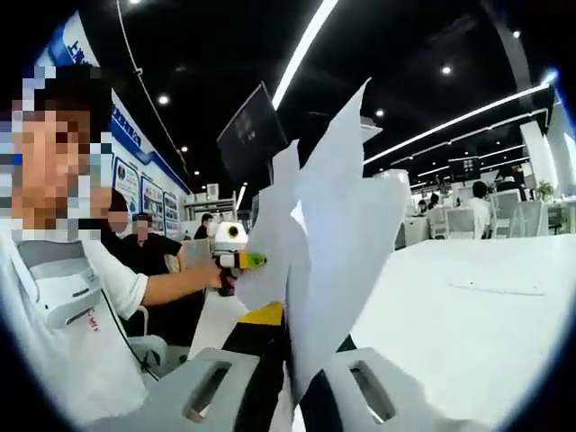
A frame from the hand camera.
Find out if pixel [261, 256] is farther than 2 feet from the camera
(A) No
(B) Yes
A
Estimate how far from the lens pixel [274, 61] is.
(A) 1 foot
(B) 2 feet
(C) 6 feet
(D) 3 feet
C
I'm trying to tell which is farther from the camera, pixel [289, 64] or pixel [161, 166].
(A) pixel [289, 64]
(B) pixel [161, 166]
B
